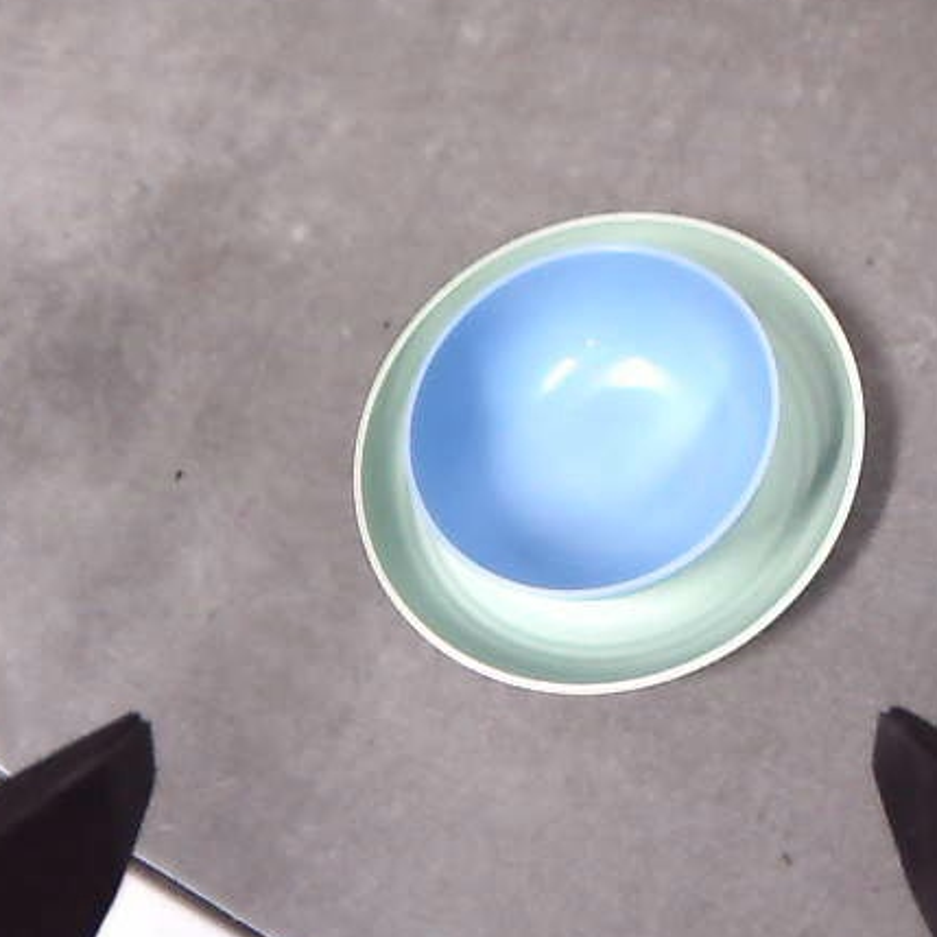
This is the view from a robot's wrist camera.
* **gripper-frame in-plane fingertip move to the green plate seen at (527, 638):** Right: 0.2 inches, down: 4.5 inches
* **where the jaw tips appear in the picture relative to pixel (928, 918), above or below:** Above
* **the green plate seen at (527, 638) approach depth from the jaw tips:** 9.2 inches
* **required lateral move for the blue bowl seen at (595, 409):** Right
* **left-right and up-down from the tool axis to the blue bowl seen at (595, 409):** Right: 1.3 inches, down: 1.5 inches
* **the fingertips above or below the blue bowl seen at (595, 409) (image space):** Below
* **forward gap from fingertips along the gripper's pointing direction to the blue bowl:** 11.5 inches
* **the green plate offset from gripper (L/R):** Right: 0.2 inches
